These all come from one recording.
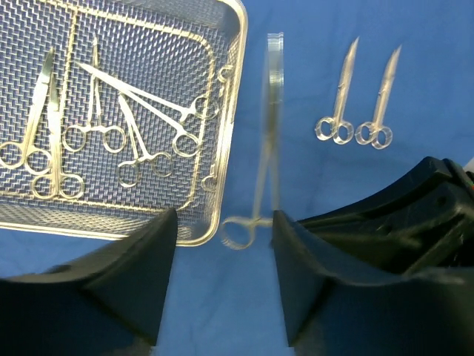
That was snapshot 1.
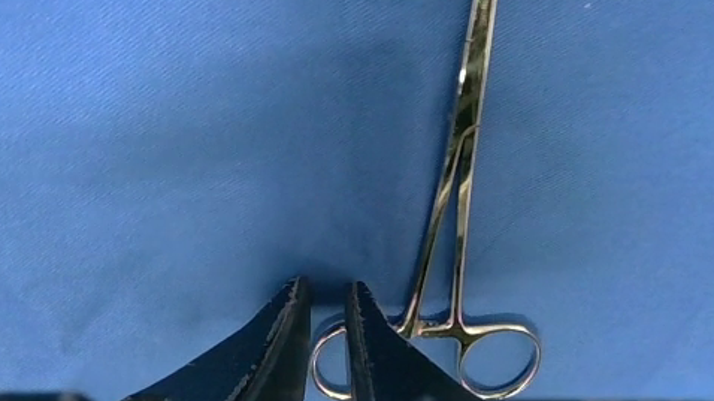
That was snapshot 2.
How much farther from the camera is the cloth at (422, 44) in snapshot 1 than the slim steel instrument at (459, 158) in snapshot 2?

11 inches

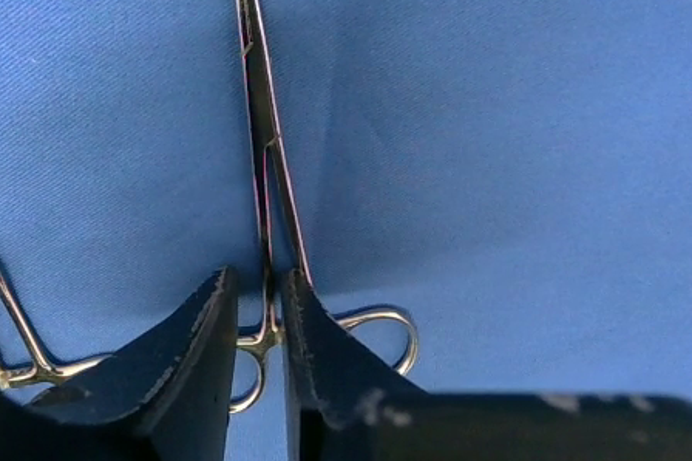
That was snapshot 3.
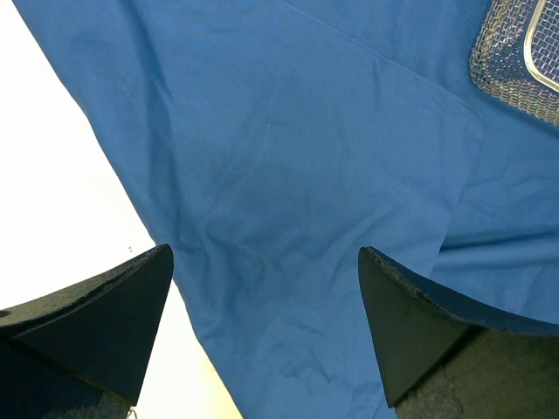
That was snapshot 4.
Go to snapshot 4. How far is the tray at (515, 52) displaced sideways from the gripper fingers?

right 7 inches

